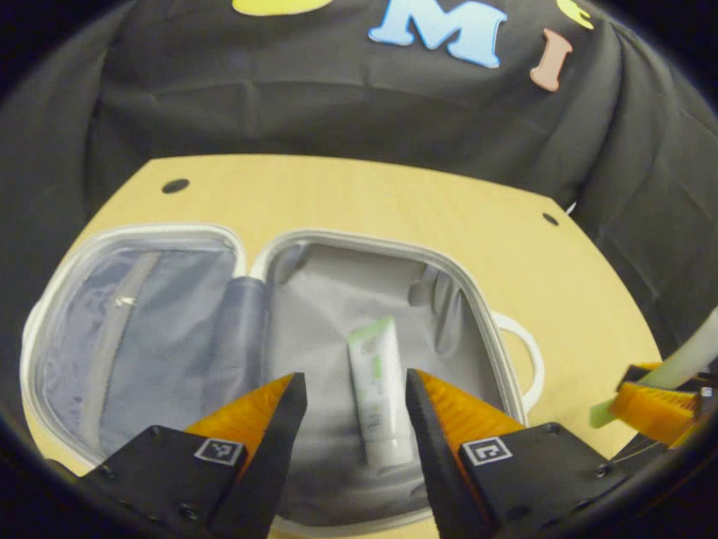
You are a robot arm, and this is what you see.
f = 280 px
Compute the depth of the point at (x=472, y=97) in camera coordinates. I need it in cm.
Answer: Roughly 66.2 cm
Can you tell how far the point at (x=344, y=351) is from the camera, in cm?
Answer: Roughly 24.7 cm
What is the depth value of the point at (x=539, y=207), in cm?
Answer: Roughly 69.4 cm
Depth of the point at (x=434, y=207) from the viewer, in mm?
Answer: Roughly 536 mm
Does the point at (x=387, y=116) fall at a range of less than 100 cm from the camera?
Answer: Yes
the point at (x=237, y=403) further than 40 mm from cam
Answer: Yes
